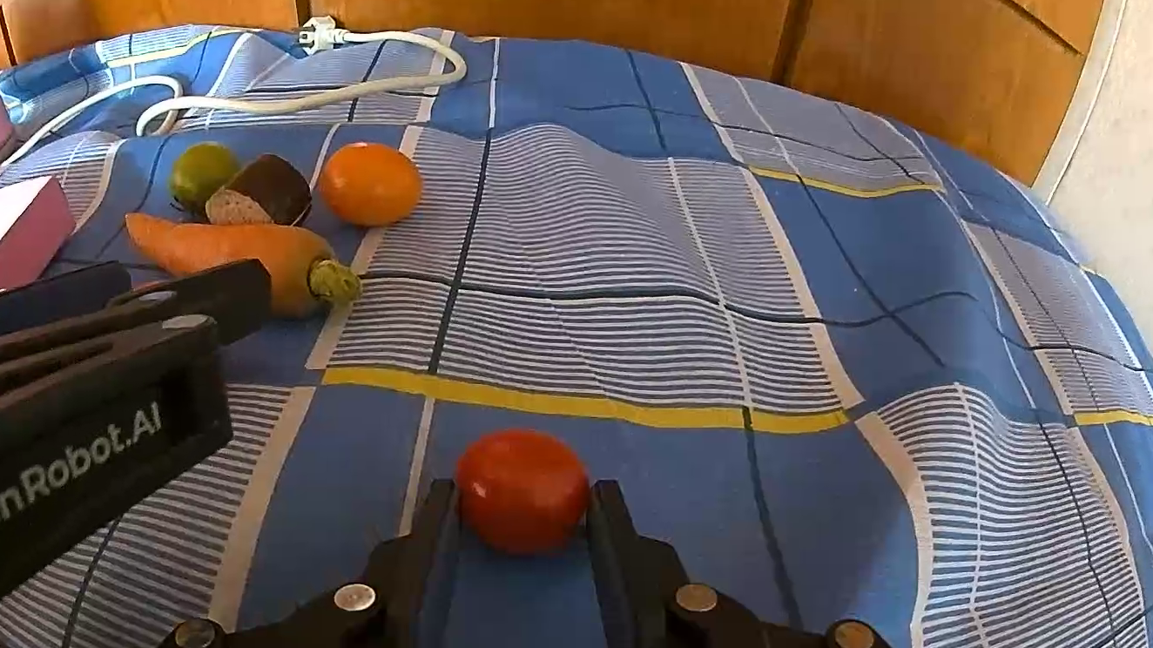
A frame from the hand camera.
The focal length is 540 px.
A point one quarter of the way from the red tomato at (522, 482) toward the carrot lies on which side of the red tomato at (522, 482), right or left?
Left
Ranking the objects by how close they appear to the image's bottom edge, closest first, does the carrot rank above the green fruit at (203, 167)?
Yes
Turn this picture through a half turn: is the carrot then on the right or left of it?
Right
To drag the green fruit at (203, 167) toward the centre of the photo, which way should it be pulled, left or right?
Right
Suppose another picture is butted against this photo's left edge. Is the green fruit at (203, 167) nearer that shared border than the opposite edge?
Yes
